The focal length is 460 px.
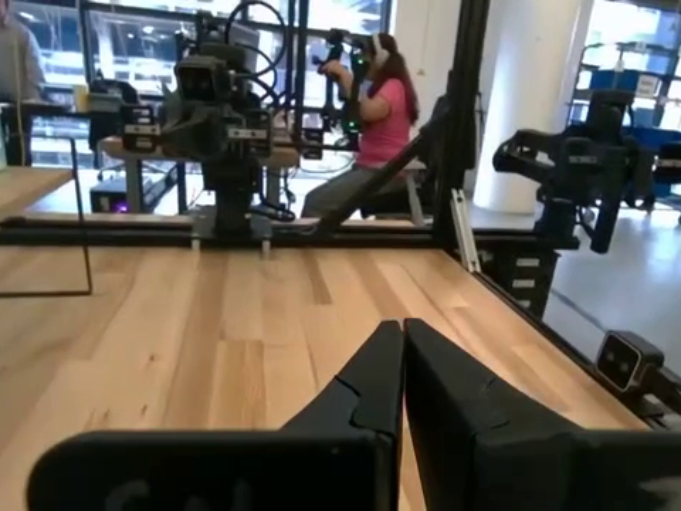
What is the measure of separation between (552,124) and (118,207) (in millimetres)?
3921

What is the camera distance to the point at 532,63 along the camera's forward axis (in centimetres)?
418.0

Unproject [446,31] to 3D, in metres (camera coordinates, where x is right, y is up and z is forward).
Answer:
(1.007, 2.124, 4.333)

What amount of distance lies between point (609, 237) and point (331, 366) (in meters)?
0.667

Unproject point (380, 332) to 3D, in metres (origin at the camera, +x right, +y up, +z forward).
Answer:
(0.009, -0.016, 0.097)

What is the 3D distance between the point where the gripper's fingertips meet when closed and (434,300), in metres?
0.506

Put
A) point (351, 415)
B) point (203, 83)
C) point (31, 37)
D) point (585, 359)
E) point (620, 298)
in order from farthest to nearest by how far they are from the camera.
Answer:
point (31, 37)
point (620, 298)
point (203, 83)
point (585, 359)
point (351, 415)

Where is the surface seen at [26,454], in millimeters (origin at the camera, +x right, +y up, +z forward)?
(-212, -135, 314)

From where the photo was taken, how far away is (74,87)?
384.2cm

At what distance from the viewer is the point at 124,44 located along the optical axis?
3.932 meters

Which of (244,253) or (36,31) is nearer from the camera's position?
(244,253)

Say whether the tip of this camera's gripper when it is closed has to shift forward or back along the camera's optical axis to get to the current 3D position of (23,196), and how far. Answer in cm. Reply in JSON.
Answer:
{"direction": "forward", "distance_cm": 27.9}

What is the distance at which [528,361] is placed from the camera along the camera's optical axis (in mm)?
469

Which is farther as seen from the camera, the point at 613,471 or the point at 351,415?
the point at 351,415

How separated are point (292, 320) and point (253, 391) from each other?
13.6 cm

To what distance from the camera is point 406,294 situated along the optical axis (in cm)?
61.6

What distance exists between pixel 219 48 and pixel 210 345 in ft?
1.241

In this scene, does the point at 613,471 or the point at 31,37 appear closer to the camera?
the point at 613,471

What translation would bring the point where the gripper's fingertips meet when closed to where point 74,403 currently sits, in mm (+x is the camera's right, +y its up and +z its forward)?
(-224, -97, 258)

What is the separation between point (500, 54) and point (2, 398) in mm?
4823

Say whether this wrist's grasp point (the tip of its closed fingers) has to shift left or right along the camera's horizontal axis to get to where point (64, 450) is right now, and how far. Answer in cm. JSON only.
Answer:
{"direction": "left", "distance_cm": 3.6}

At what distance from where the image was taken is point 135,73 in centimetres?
400.6

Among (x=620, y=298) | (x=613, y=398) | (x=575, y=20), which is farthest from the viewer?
(x=575, y=20)

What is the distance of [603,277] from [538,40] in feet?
7.670

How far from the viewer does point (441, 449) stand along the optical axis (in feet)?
0.233

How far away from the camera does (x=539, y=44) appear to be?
4126 mm

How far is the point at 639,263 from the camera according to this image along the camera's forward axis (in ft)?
11.395
